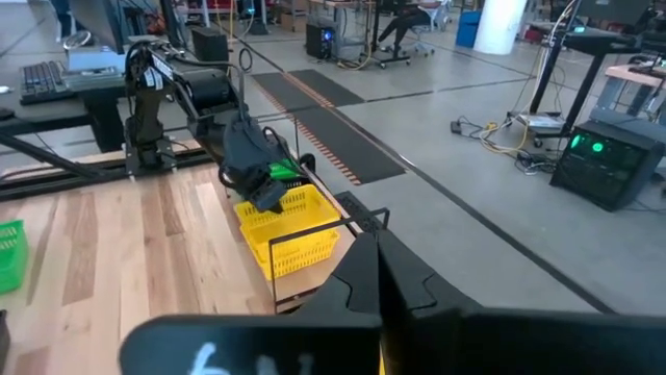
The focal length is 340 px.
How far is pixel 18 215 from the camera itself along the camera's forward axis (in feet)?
2.547

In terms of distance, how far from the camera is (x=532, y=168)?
2935 millimetres

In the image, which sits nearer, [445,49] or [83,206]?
[83,206]

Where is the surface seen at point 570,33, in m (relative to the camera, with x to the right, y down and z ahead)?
(1.837, -1.223, 2.614)

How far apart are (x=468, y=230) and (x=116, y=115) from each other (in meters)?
1.996

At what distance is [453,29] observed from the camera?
23.318 feet

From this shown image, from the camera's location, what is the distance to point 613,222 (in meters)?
2.330

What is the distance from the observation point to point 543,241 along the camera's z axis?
212.4 cm

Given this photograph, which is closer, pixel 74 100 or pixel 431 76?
pixel 74 100

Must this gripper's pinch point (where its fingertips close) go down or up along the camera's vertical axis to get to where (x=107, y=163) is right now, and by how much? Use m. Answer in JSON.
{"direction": "up", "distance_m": 0.093}

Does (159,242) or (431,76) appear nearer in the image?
(159,242)

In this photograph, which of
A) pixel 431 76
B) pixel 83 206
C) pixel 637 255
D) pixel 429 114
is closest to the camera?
pixel 83 206

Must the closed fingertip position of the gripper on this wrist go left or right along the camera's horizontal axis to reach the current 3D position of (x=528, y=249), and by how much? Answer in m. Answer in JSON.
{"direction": "right", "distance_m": 1.160}

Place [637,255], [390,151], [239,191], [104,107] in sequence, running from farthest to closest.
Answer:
[390,151] → [637,255] → [104,107] → [239,191]

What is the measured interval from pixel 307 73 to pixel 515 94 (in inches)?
117.59

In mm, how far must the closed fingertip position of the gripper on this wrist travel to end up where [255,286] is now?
578

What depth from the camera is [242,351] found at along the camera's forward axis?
3.4 centimetres

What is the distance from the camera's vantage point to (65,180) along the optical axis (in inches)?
34.57

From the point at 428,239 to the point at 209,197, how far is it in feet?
5.036

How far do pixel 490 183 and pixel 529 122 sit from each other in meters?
1.217

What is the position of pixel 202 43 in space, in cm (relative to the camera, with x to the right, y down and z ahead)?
(-151.6, -162.4, 371.4)

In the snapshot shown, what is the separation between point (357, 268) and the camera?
0.251 ft

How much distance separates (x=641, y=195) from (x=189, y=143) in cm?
330.1

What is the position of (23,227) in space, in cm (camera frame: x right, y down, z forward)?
(-65.1, 8.0, 68.3)

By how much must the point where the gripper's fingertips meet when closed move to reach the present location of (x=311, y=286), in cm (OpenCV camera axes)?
(-5.7, 15.4, 47.9)

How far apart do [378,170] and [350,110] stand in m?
1.342

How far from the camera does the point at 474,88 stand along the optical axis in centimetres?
481.2
